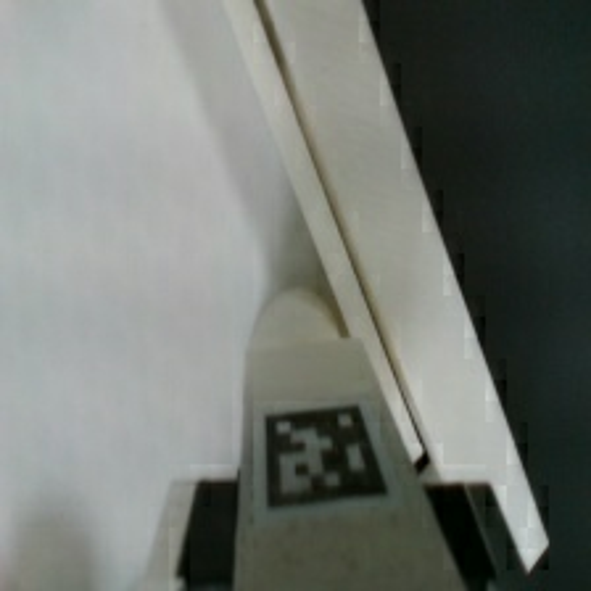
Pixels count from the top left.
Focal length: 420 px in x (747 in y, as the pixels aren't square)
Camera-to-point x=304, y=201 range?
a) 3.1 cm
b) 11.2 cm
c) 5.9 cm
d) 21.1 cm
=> b
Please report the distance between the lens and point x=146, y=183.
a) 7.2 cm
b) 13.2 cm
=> b
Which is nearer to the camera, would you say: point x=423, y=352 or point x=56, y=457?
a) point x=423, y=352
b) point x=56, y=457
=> a
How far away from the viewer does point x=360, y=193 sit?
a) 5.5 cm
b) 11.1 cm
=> b
